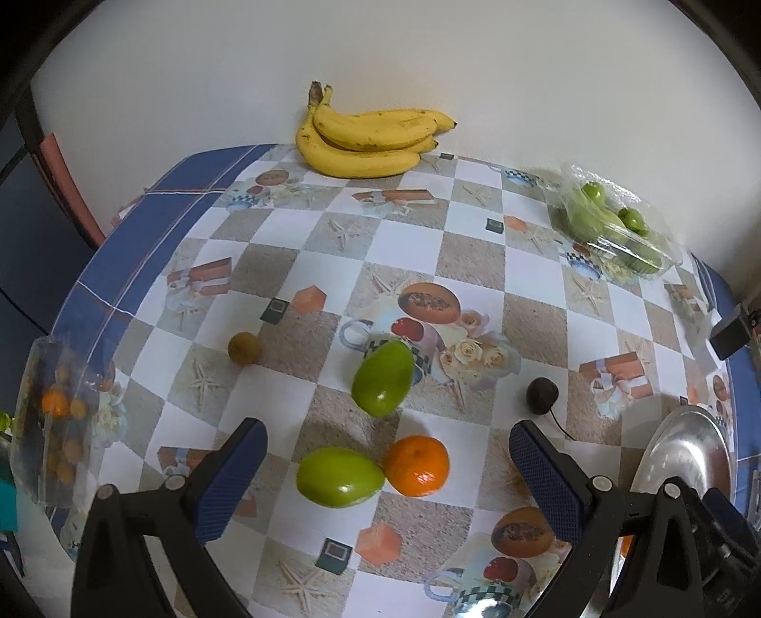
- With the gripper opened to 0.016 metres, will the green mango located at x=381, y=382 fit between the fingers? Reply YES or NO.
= NO
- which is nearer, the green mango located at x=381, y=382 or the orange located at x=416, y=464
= orange
